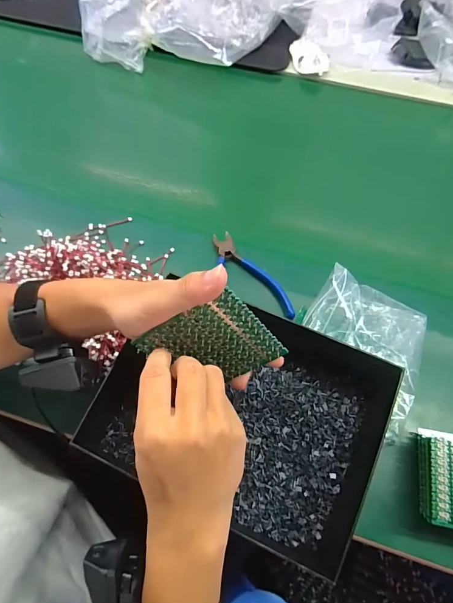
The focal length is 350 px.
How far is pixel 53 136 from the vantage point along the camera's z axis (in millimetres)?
769

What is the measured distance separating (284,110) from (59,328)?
0.606m

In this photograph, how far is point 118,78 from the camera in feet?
2.267

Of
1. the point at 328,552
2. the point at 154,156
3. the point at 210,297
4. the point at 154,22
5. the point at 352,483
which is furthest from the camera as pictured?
the point at 154,156

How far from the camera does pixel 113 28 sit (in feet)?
2.205

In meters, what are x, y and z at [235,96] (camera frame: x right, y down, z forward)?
(0.013, -0.353, 0.703)

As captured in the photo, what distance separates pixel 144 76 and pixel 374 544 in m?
0.782

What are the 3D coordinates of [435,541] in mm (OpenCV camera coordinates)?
(198, 230, 309)

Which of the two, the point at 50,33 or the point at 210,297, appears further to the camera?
the point at 50,33

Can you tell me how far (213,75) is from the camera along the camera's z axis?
71.2 cm

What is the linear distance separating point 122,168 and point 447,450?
28.68 inches

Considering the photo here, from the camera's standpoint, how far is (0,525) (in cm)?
24.2

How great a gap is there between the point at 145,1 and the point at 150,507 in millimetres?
748

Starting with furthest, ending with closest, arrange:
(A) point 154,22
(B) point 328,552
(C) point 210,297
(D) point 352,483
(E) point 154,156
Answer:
1. (E) point 154,156
2. (A) point 154,22
3. (D) point 352,483
4. (B) point 328,552
5. (C) point 210,297

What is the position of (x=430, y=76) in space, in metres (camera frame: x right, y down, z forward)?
(0.364, -0.391, 0.731)

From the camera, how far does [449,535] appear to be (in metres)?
0.314

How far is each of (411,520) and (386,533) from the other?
0.029 metres

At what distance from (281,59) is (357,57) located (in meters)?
0.135

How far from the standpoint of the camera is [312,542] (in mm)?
287

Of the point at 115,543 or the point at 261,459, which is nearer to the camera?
the point at 115,543

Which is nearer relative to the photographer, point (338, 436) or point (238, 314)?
point (238, 314)

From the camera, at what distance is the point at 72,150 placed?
76.3cm

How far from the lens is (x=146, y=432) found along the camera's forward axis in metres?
0.190
